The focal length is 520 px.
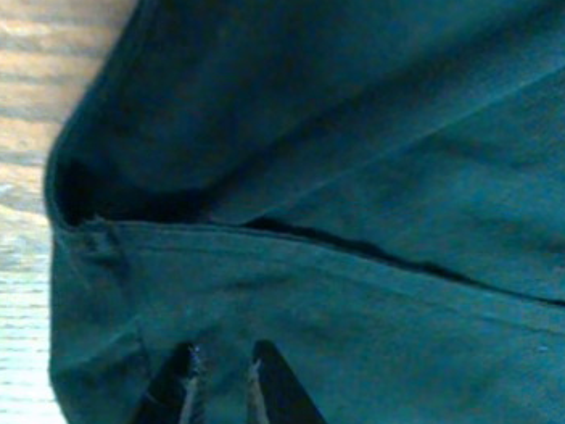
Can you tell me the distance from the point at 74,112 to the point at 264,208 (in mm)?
59

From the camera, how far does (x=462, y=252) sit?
0.16 metres

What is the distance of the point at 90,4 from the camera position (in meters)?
0.14

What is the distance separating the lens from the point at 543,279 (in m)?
0.16

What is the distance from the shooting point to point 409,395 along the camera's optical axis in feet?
0.53

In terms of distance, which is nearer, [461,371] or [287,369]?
[287,369]

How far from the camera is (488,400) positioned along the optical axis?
16.4cm

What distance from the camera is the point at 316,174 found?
0.478 ft

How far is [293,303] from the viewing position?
152mm

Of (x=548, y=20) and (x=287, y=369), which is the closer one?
(x=287, y=369)

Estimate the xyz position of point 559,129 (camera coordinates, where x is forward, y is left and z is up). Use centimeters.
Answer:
(15.5, -7.7, 2.3)

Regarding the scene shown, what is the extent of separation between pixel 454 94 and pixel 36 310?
0.13m

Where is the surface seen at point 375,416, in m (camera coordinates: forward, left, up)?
(0.161, -0.027, -0.060)

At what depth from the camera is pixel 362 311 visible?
155 millimetres

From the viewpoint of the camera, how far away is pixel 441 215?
0.15m

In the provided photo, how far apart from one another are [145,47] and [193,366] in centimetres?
8.9

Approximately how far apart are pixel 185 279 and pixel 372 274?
0.172 feet

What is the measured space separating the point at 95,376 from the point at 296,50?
108 mm

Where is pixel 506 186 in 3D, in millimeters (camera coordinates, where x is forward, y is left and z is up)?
(155, -62, 8)

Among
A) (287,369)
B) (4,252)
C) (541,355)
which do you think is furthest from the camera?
(541,355)

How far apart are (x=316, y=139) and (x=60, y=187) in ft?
0.23

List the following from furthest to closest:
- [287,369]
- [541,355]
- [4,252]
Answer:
[541,355] → [4,252] → [287,369]
